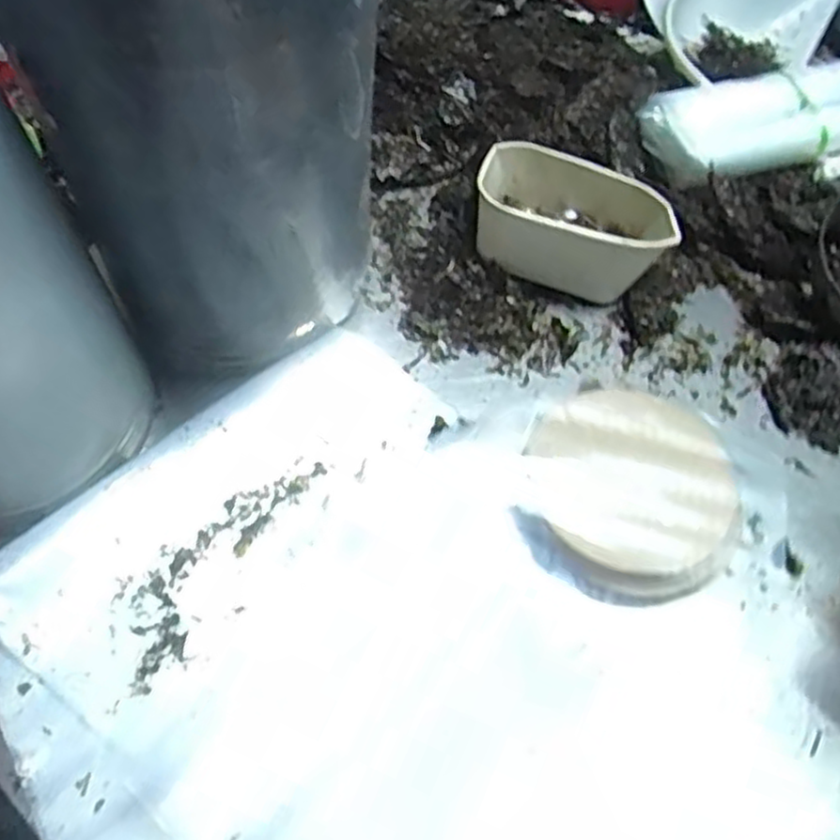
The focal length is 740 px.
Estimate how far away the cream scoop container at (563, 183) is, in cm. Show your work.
Endpoints: (477, 174), (678, 245)
Actual size: about 19.9 cm
Size in pixels = sqrt((678 - 477)^2 + (245 - 174)^2) = 213 px
Depth = focal length * actual size / size in pixels = 740 * 19.9 / 213 = 69.1 cm
